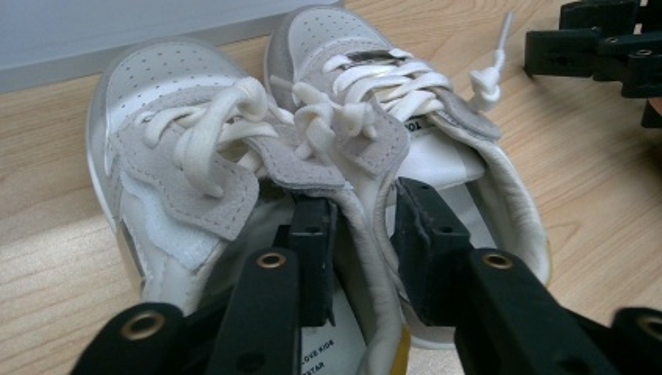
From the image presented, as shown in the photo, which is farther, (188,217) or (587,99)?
(587,99)

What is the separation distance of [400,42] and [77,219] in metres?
0.191

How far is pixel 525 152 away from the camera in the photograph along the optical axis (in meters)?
0.191

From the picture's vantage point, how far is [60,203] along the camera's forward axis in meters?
0.139

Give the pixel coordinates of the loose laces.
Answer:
(483, 74)

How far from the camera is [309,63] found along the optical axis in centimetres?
13.3

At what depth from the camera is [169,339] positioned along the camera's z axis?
5.3 centimetres

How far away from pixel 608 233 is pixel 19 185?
0.281 m

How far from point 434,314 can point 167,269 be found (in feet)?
0.206

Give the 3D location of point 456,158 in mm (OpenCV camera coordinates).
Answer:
(44, -10, 120)

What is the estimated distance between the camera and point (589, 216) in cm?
18.2

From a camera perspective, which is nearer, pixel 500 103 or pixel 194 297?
pixel 194 297

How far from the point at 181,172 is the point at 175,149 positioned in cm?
1.0

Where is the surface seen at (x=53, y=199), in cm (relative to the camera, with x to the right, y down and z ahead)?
(-11.5, 0.5, 14.0)

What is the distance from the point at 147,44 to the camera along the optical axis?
0.132m

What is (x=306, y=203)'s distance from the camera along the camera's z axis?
8.7 centimetres

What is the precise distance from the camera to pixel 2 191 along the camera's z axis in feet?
0.451

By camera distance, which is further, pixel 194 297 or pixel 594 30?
pixel 594 30
